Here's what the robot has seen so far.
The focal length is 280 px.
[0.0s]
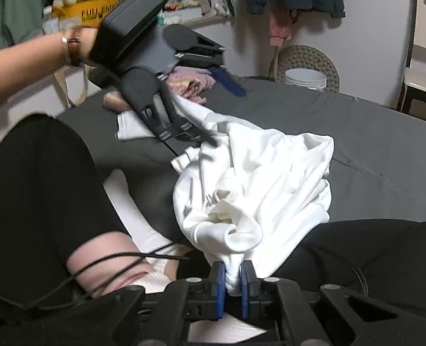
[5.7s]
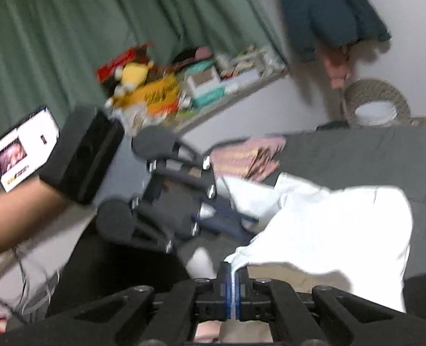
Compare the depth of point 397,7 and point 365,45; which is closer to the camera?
point 397,7
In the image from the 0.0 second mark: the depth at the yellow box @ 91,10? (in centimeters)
107.9
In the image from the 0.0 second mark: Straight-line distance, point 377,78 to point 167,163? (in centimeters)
168.4
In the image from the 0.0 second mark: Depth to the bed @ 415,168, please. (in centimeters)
44.6
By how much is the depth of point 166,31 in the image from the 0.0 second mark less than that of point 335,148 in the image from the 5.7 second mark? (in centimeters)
36.5
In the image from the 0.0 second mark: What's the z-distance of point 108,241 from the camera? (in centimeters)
30.3
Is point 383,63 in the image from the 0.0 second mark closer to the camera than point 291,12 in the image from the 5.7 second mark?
Nope
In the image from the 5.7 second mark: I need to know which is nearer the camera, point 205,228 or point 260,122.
point 205,228
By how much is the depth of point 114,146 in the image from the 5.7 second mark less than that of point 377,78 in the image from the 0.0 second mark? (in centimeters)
130.3
